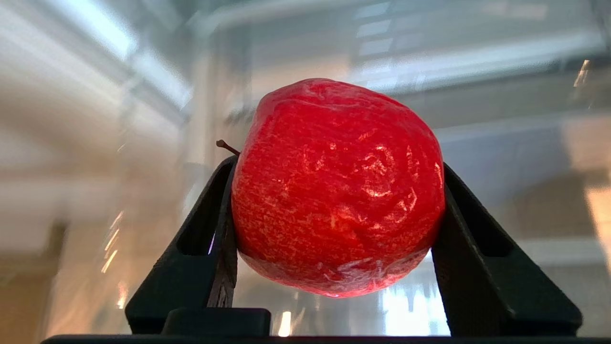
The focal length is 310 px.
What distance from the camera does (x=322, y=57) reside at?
0.368m

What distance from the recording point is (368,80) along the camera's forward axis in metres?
0.369

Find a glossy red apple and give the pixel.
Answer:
(336,186)

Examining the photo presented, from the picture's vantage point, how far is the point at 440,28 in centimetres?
34.7
